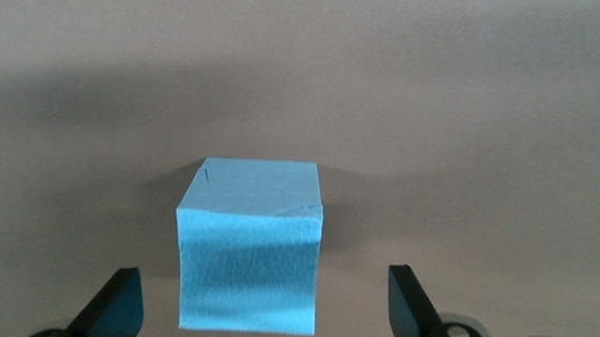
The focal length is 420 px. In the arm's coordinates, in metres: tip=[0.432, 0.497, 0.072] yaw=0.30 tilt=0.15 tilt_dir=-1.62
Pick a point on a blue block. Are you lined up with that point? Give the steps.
Blue block: at (251, 251)
Spot straight below the gripper: (266, 270)
Error right in the picture ≈ -0.006 m
Error up in the picture ≈ 0.008 m
Picture right, in the arm's axes = (cos(yaw), sin(yaw)) = (cos(0.30), sin(0.30)) = (0.955, 0.296)
Picture up, in the arm's axes = (-sin(yaw), cos(yaw)) = (-0.296, 0.955)
Move = error right * picture right + error up * picture up = -0.006 * (0.955, 0.296) + 0.008 * (-0.296, 0.955) = (-0.008, 0.006) m
Target = tip + move = (0.432, 0.497) + (-0.008, 0.006) = (0.424, 0.503) m
Length of the move = sqrt((-0.008)^2 + 0.006^2) = 0.010 m
Lined up (within 0.02 m)? 0.010 < 0.02, so yes
